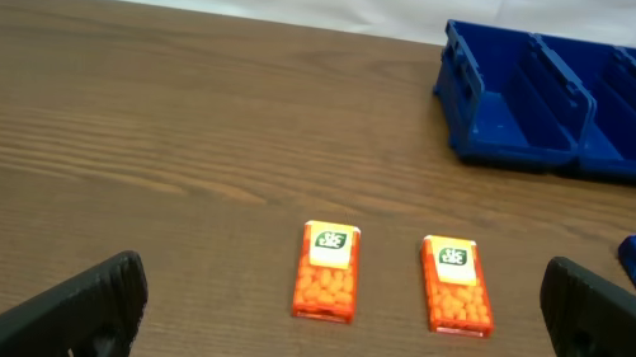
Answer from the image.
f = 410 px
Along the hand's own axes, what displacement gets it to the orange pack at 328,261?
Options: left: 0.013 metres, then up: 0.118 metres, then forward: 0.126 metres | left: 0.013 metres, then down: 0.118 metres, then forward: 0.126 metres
left: 0.013 metres, then down: 0.118 metres, then forward: 0.126 metres
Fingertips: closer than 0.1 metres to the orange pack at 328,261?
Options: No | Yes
No
